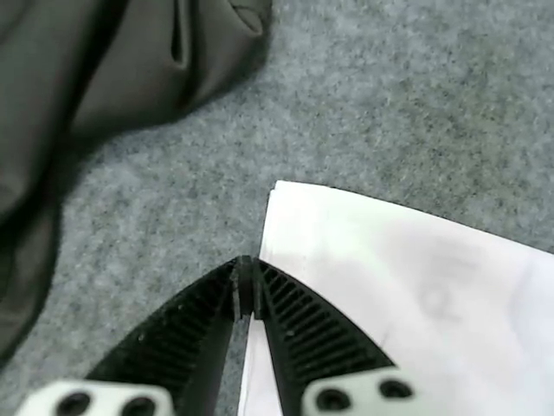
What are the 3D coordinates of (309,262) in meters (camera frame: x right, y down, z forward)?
(0.015, 0.021, 0.137)

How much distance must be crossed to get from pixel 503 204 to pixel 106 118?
0.146m

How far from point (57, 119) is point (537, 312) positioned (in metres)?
0.178

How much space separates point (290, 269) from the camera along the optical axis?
137 mm

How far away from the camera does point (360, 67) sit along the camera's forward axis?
0.471 feet

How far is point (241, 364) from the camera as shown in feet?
0.453

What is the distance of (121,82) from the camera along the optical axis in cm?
12.7

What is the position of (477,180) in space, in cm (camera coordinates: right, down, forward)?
(8.0, -0.8, 14.9)

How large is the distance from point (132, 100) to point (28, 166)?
0.037m

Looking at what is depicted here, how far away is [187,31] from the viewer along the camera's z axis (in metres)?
0.130

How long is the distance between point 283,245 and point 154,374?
2.61 inches

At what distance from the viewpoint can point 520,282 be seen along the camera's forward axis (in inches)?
5.68

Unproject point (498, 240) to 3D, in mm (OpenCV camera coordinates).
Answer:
(85, 14, 146)

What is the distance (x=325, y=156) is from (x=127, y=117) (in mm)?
69

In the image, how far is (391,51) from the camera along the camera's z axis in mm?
145

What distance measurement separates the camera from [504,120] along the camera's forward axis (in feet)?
0.493

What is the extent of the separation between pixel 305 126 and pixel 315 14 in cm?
4.0

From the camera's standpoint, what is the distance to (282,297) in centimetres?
10.8
